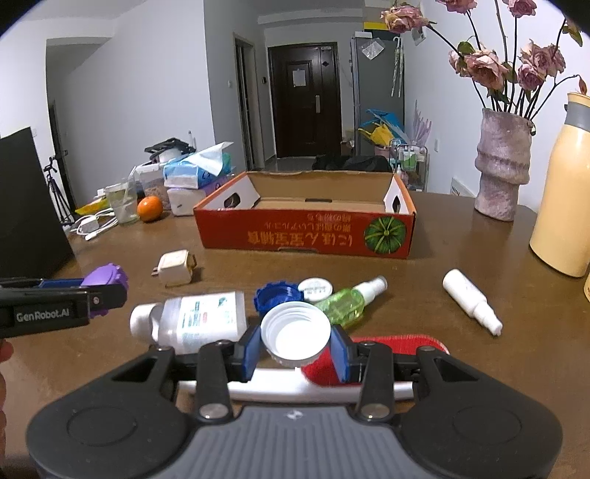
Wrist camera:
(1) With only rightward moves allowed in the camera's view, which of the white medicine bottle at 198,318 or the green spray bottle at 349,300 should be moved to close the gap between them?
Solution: the white medicine bottle
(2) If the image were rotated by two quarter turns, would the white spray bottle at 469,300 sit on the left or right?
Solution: left
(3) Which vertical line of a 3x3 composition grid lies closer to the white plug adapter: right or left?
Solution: left
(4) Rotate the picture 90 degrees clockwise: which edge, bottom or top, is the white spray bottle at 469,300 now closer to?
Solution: bottom
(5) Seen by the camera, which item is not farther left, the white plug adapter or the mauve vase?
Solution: the mauve vase
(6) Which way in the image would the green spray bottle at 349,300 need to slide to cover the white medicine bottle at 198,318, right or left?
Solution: left
